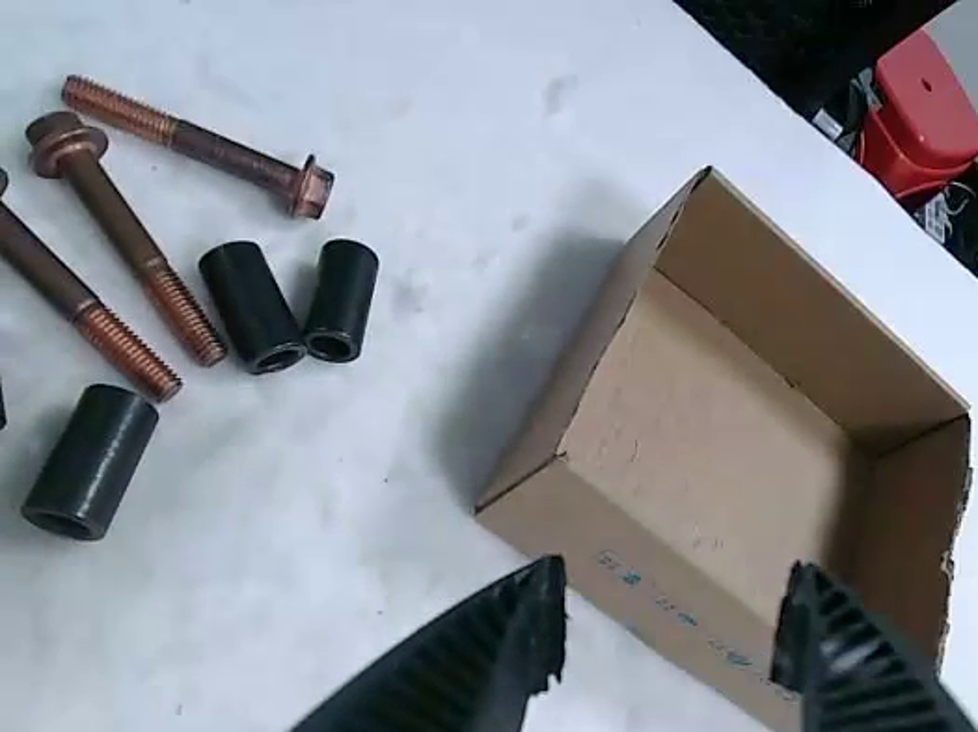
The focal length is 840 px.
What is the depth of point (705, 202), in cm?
28.9
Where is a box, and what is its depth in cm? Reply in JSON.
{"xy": [727, 429], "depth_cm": 30.8}
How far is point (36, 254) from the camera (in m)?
0.200
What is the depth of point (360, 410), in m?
0.240
